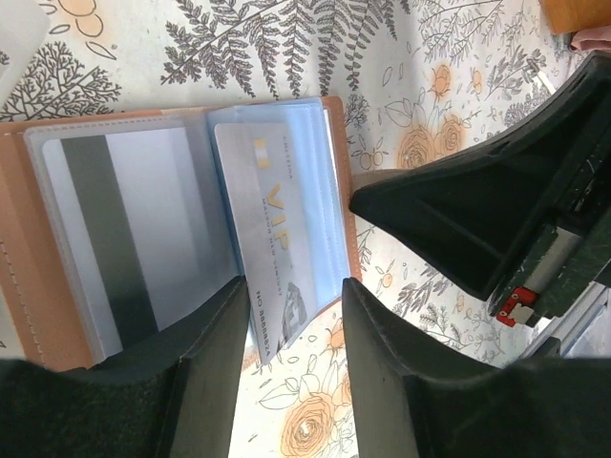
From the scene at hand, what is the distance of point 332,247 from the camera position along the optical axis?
19.9cm

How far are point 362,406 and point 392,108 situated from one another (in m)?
0.180

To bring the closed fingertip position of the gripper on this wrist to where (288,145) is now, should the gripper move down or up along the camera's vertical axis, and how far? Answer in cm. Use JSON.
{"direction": "up", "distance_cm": 5.5}

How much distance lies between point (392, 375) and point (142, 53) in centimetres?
13.7

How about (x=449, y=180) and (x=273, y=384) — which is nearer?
(x=449, y=180)

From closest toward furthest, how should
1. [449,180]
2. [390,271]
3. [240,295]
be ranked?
[240,295] → [449,180] → [390,271]

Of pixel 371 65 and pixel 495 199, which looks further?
pixel 371 65

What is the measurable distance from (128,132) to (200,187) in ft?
0.094

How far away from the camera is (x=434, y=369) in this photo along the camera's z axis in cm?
6.9

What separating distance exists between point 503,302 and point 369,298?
8.1 centimetres

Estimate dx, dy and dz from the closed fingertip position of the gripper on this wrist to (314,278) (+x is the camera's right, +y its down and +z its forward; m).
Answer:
(0.007, 0.002, 0.038)

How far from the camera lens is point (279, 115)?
17.1cm

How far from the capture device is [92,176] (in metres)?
0.112

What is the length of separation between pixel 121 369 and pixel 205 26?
0.138m

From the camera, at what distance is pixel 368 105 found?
0.224 metres

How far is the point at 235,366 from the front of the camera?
115mm

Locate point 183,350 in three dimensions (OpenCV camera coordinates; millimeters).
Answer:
(-24, 24, 80)

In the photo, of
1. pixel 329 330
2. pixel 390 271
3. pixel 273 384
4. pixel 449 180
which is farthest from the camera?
pixel 390 271

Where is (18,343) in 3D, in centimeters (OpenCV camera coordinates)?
(-9.4, 3.8, 13.2)

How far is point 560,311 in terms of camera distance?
0.511 feet

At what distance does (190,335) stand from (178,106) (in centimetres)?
10.0

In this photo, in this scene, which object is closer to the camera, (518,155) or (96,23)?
(96,23)

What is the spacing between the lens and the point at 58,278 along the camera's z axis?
0.109 meters

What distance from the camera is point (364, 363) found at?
0.328 feet

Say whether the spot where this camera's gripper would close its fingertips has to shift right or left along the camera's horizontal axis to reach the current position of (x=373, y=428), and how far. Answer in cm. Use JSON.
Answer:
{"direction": "right", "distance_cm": 1.8}

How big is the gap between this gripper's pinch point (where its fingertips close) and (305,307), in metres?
0.035

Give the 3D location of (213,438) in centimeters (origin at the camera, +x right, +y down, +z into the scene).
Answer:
(-2.0, 4.6, 8.8)
